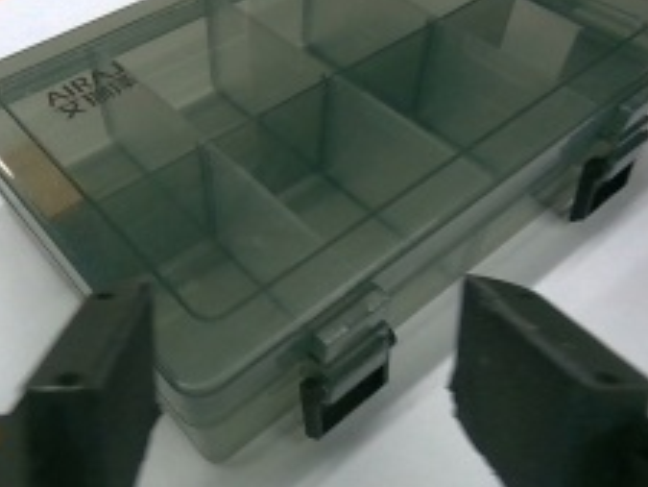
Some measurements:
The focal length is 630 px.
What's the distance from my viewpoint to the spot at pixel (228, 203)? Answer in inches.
6.6in
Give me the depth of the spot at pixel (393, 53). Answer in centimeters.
21.9cm
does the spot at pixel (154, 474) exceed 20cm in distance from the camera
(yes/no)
no
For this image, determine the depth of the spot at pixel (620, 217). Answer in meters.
0.228m
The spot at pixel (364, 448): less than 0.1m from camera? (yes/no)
no
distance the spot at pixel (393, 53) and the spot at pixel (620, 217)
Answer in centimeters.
9.7cm
